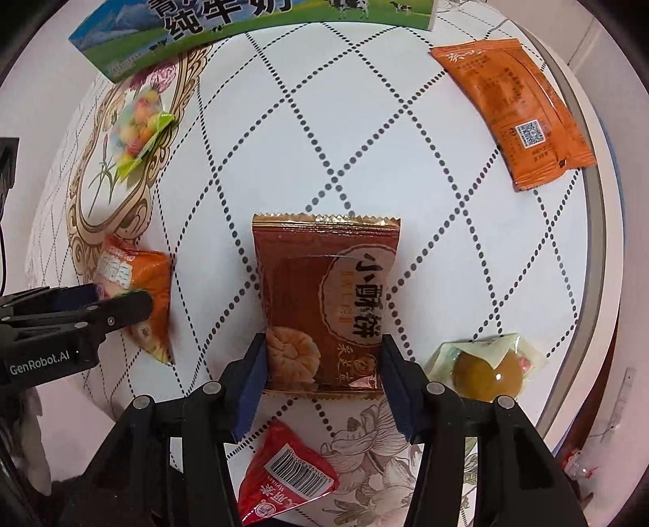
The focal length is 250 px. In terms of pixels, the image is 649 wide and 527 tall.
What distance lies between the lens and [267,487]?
10.8cm

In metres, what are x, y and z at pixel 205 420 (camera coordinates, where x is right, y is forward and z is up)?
(-0.035, 0.059, -0.043)

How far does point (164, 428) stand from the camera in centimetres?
6.0

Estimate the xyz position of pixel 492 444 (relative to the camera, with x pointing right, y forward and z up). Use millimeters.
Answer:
(52, 50, -52)

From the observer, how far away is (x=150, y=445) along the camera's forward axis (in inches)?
1.90

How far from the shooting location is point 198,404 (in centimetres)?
6.5

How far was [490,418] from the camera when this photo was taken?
58mm

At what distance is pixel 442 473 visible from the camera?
0.04 meters

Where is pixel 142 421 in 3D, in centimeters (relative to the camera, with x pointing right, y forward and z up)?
(-5.9, 5.5, -4.8)

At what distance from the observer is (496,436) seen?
0.05 meters

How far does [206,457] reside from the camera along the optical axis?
46 millimetres

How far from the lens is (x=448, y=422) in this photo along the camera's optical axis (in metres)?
0.06
